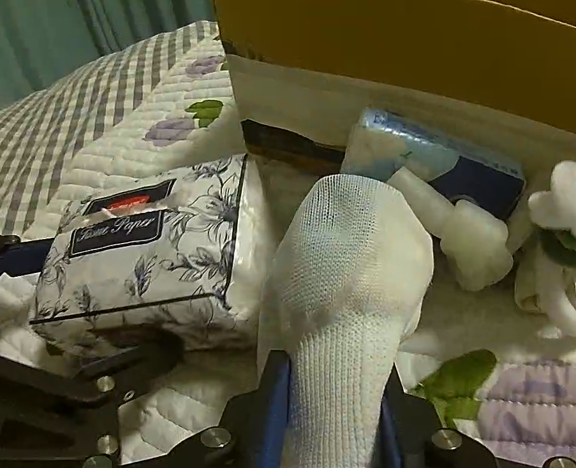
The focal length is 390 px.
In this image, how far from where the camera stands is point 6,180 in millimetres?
311

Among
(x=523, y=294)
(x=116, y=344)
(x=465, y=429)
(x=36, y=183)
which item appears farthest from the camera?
(x=36, y=183)

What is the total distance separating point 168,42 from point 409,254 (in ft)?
1.490

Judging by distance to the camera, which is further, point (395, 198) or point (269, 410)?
point (395, 198)

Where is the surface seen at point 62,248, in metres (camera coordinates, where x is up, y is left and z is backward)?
(-0.005, 0.106, -0.163)

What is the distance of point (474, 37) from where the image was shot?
0.403ft

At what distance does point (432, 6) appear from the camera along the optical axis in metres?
0.124

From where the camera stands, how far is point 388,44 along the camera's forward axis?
14.4 cm

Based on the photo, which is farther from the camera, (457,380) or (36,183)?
(36,183)

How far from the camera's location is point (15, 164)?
0.329 m

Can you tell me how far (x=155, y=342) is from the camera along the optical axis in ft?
0.496

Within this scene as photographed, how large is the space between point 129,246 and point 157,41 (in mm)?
418

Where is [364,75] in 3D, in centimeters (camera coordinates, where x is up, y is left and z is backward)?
(6.9, -3.2, -15.9)

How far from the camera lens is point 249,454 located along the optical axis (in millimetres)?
71

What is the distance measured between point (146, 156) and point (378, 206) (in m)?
0.216

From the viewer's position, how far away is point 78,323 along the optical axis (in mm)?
144

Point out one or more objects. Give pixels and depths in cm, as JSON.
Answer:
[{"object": "open cardboard box", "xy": [446, 44], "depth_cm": 13.1}, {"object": "white knitted glove", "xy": [344, 305], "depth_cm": 10.3}, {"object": "blue-and-white tissue packet", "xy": [446, 152], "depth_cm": 14.3}]

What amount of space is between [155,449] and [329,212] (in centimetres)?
12.1
